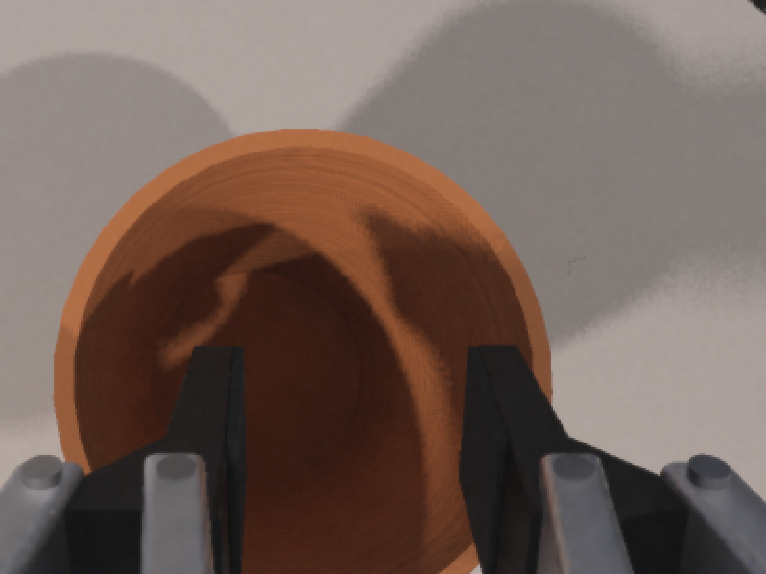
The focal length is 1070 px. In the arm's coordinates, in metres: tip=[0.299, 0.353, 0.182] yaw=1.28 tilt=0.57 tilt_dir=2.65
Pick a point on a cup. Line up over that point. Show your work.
Cup: pixel (329, 359)
Going straight down, the gripper lands at: (278, 400)
Offset right in the image ≈ 0.012 m
Offset up in the image ≈ 0.009 m
Image right, in the arm's axes = (cos(yaw), sin(yaw)) = (cos(1.28), sin(1.28)) = (0.287, 0.958)
Image up, in the arm's axes = (-sin(yaw), cos(yaw)) = (-0.958, 0.287)
Move = offset right × image right + offset up × image up = 0.012 × (0.287, 0.958) + 0.009 × (-0.958, 0.287) = (-0.005, 0.014) m
Target = tip + move = (0.299, 0.353) + (-0.005, 0.014) = (0.294, 0.367) m
Distance to move = √((-0.005)² + 0.014²) = 0.015 m
Lined up before the move (within 0.02 m)? 0.015 < 0.02, so yes
